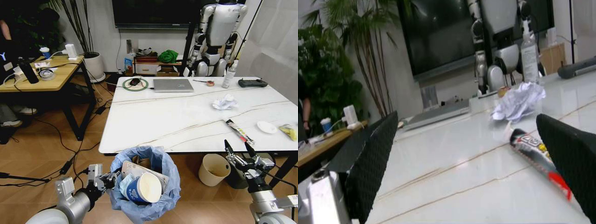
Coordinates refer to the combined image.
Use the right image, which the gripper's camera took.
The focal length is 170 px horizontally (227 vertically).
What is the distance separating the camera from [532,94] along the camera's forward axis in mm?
463

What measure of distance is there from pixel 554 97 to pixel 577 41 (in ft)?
5.747

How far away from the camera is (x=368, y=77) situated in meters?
2.590

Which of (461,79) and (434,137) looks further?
(461,79)

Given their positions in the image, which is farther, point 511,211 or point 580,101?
point 580,101

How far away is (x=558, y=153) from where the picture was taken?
96 millimetres

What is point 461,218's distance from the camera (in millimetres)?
245

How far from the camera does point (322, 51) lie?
241.4cm

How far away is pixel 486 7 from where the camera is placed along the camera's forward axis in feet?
3.124

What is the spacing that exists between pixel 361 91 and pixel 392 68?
25.92 inches

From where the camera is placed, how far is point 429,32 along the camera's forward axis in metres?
2.347

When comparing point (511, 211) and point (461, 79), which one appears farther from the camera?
point (461, 79)

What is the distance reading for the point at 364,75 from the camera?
236.7cm

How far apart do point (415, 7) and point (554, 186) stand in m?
2.454

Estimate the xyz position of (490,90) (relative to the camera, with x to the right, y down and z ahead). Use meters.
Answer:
(0.260, -0.097, 0.982)

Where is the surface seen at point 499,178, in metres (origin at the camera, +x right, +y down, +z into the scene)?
(0.093, 0.090, 0.292)

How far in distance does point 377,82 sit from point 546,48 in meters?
2.346
